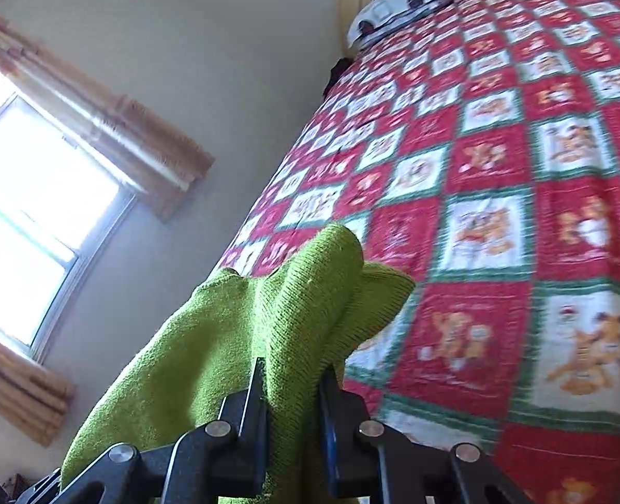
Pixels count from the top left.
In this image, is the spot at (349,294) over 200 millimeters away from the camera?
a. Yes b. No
b.
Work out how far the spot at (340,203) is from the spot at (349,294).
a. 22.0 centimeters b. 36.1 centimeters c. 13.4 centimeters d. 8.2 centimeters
b.
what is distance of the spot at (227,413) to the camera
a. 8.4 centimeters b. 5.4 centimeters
a.
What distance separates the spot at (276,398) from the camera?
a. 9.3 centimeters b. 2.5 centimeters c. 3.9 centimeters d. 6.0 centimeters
a.
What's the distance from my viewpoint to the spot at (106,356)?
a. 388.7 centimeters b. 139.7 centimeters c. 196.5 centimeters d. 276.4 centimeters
b.
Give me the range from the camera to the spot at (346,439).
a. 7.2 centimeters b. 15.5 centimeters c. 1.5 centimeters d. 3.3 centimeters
a.
